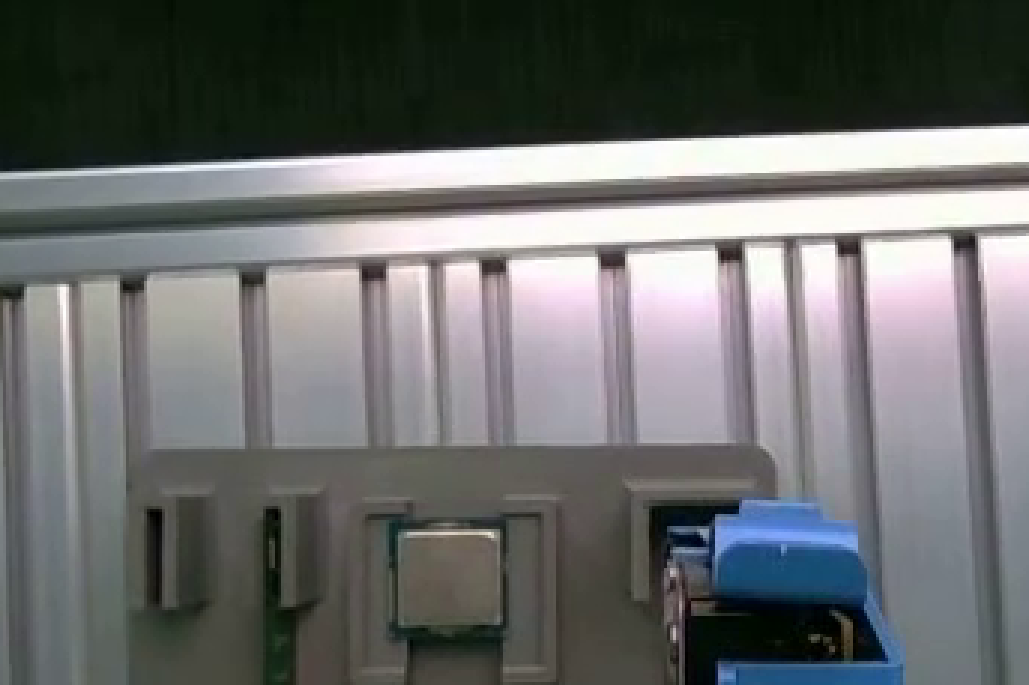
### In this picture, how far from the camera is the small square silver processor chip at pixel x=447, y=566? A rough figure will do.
36 cm

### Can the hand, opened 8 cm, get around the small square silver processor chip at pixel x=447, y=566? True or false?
true

